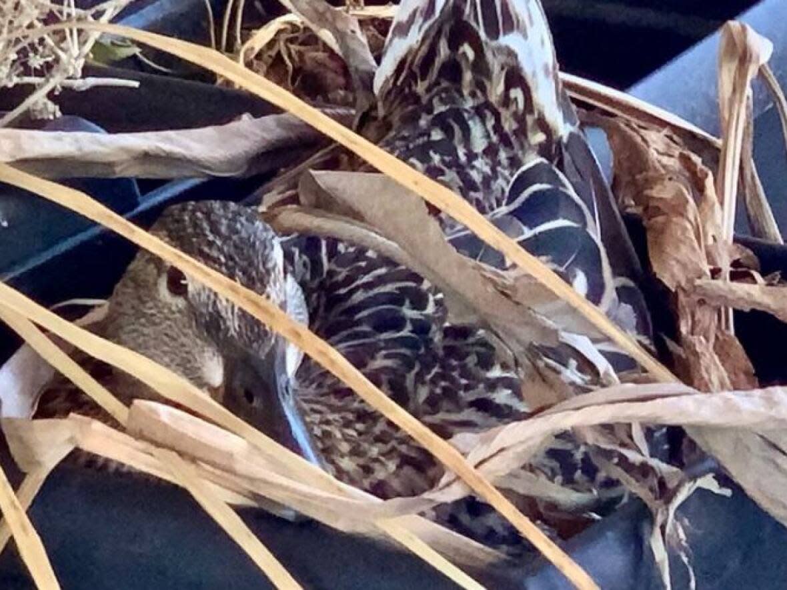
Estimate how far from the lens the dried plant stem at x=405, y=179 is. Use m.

0.711m

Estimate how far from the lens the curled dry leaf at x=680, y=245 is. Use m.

0.845m

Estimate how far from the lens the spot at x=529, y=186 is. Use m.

0.916m

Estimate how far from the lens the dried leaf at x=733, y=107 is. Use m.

0.895m

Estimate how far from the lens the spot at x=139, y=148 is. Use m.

0.817m

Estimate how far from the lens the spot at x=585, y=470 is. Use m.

0.818m

